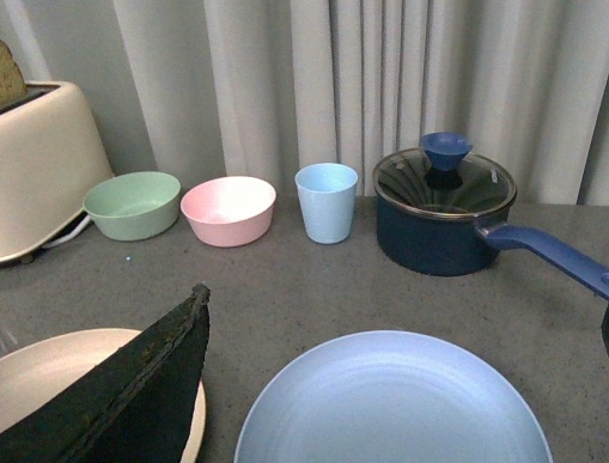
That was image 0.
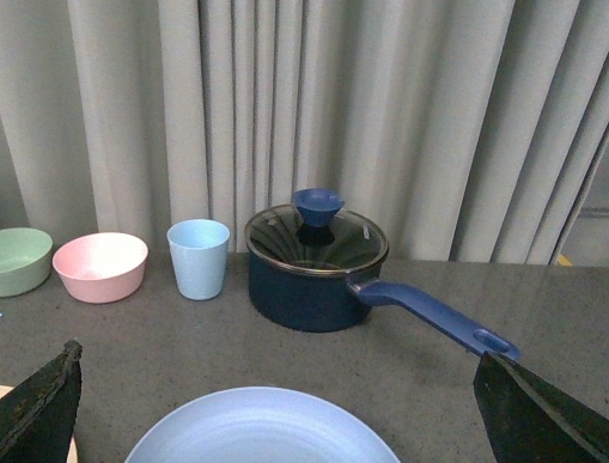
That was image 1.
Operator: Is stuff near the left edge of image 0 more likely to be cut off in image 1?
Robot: Yes.
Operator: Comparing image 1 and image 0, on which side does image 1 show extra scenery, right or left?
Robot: Right.
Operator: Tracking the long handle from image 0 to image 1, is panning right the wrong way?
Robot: Yes.
